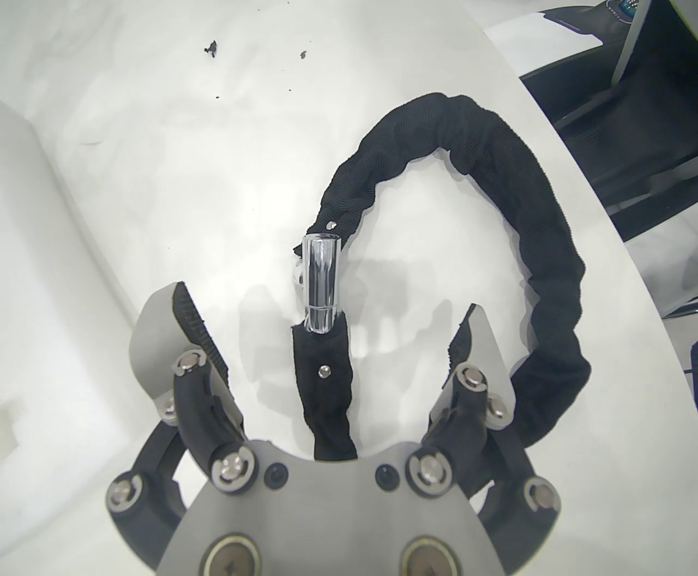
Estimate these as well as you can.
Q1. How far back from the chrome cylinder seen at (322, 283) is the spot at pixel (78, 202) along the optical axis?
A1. Depth difference is 62 millimetres.

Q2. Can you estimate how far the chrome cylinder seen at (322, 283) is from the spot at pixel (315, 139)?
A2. Roughly 112 millimetres.

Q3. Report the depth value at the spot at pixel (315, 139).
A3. It's about 176 millimetres away.

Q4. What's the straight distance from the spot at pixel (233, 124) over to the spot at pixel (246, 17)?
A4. ~100 millimetres

